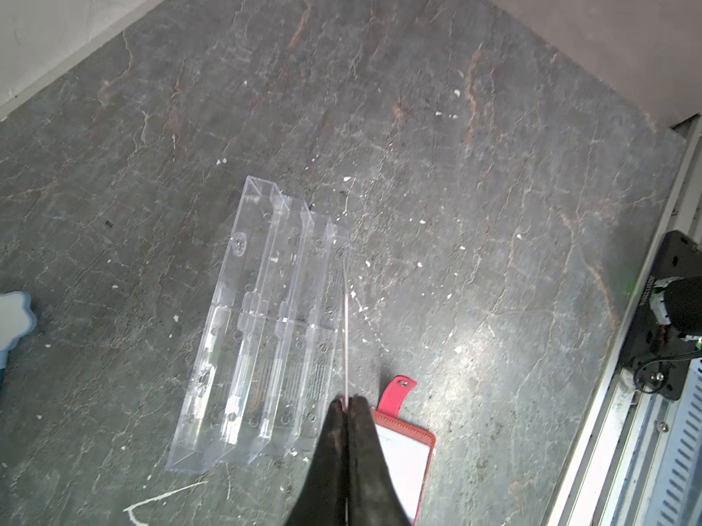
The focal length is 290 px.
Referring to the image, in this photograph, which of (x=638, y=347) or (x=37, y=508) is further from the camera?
(x=638, y=347)

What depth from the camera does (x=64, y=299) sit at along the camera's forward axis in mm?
291

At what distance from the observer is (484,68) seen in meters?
0.425

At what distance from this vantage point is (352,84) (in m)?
0.388

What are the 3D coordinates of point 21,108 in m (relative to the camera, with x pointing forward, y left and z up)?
(0.325, 0.376, 0.165)

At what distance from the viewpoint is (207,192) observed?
33.2 cm

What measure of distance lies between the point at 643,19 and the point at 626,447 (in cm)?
54.1

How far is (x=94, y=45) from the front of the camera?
0.351m

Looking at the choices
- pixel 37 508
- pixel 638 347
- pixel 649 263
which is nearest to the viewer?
pixel 37 508

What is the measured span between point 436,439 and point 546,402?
0.434 ft

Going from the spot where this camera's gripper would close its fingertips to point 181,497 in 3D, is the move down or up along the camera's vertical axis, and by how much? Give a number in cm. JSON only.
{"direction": "down", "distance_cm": 14.9}

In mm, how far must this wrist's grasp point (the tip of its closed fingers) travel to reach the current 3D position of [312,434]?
231

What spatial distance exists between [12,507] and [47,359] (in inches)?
4.35

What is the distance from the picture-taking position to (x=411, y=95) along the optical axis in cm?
39.8

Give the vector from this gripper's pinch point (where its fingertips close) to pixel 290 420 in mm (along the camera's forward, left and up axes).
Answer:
(200, 58, -97)

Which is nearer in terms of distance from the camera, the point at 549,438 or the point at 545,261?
the point at 549,438

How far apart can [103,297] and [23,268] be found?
83 millimetres

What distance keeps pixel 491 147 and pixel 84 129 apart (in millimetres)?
501

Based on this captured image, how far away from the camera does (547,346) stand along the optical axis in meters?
0.347

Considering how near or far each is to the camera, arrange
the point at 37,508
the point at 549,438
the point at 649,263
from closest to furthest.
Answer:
1. the point at 37,508
2. the point at 549,438
3. the point at 649,263

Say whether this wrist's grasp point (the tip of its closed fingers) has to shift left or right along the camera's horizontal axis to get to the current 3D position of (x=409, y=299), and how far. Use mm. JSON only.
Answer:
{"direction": "right", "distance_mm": 67}

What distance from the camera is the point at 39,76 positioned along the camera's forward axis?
337 mm

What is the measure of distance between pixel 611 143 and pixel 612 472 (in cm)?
40.1

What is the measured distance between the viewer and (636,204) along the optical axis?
16.04 inches

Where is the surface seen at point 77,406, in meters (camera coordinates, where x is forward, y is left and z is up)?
(0.275, 0.252, -0.123)

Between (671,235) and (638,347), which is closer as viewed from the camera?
(638,347)

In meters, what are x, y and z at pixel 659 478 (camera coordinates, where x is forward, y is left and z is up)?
(0.328, -0.330, -0.215)
